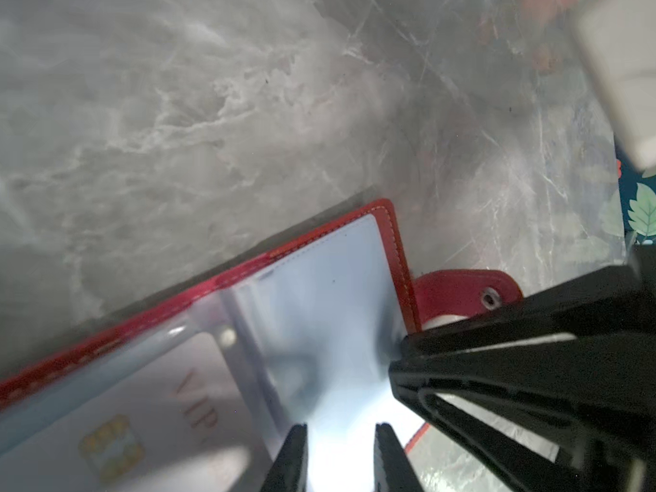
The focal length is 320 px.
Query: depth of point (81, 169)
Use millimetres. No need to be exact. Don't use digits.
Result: eighty-three millimetres
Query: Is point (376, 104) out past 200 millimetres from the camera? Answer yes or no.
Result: no
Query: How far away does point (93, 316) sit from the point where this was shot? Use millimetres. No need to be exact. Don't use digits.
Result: eighty-three millimetres
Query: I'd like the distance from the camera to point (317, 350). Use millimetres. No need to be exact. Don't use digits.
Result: one hundred sixteen millimetres
